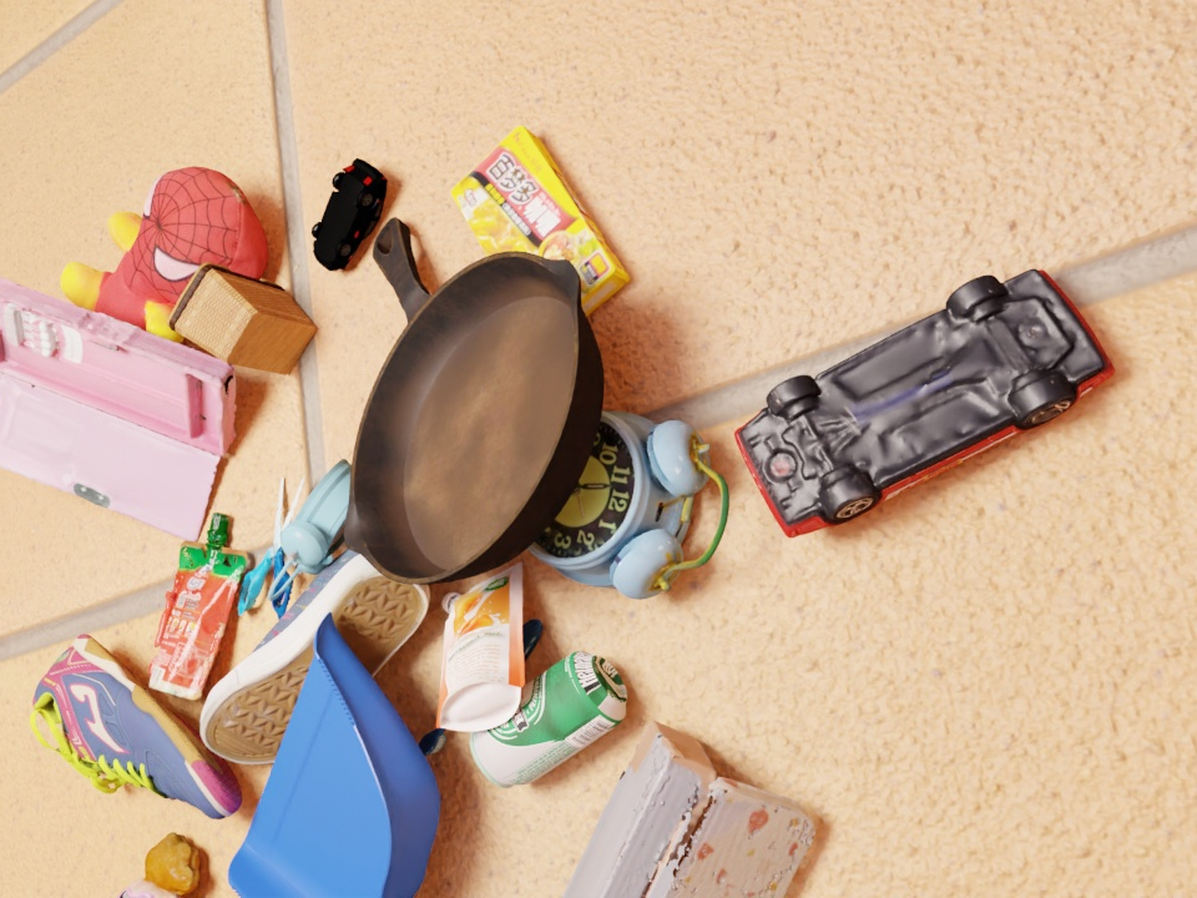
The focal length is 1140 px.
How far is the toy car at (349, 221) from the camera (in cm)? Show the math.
Edge pixels: (370, 164), (327, 269)
Physical span across the view ≈ 9.2 cm
Span in pixels = √((370 - 327)² + (269 - 164)²) = 113 px
Distance from the camera = focal length · physical span / span in pixels = 1140 · 9.2 / 113 = 92.8 cm
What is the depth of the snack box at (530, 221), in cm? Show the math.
Edge pixels: (488, 155), (592, 312)
Physical span across the view ≈ 13.6 cm
Span in pixels = √((592 - 488)² + (312 - 155)²) = 188 px
Distance from the camera = focal length · physical span / span in pixels = 1140 · 13.6 / 188 = 82.5 cm
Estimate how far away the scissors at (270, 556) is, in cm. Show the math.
Edge pixels: (303, 478), (276, 616)
Physical span across the view ≈ 11.1 cm
Span in pixels = √((303 - 276)² + (616 - 478)²) = 141 px
Distance from the camera = focal length · physical span / span in pixels = 1140 · 11.1 / 141 = 89.7 cm
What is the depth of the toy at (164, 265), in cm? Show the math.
Edge pixels: (77, 305), (232, 180)
Physical span across the view ≈ 17.6 cm
Span in pixels = √((232 - 77)² + (305 - 180)²) = 199 px
Distance from the camera = focal length · physical span / span in pixels = 1140 · 17.6 / 199 = 100.8 cm
